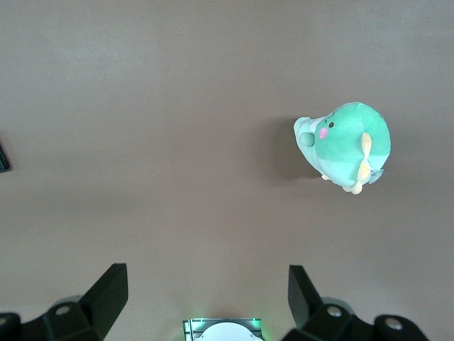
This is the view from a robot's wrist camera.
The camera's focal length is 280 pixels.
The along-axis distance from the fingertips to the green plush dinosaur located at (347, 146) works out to 9in.
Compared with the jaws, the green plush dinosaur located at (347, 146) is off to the right.
